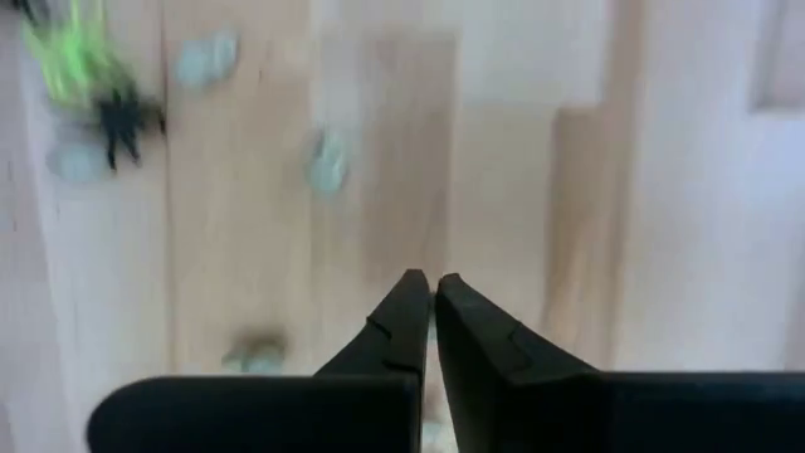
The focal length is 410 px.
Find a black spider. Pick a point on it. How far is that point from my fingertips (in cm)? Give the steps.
Where the fingertips would meet: at (439, 292), depth ≈ 10.9 cm
Black spider: at (127, 115), depth ≈ 12.3 cm
Forward = object depth - fingertip depth = 12.3 - 10.9 = 1.4 cm
Right of the fingertips ≈ -9.3 cm
Down from the fingertips ≈ -5.1 cm
Straight-line distance = √(forward² + right² + down²) = √(1.4² + (-9.3)² + (-5.1)²) = 10.7 cm
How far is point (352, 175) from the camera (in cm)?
12.6
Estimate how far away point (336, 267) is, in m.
0.13
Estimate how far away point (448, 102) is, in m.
0.12
